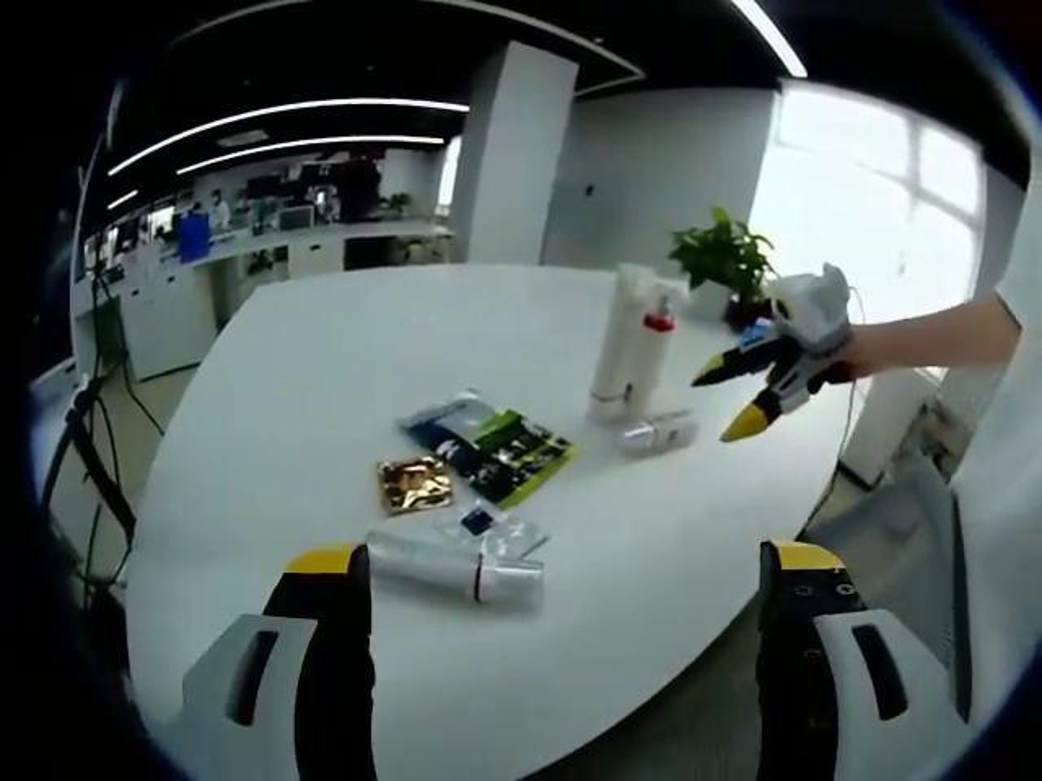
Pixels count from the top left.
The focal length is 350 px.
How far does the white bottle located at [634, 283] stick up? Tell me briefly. I'd say 0.173 m.
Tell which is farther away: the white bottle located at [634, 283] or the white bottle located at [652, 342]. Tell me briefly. Farther: the white bottle located at [652, 342]
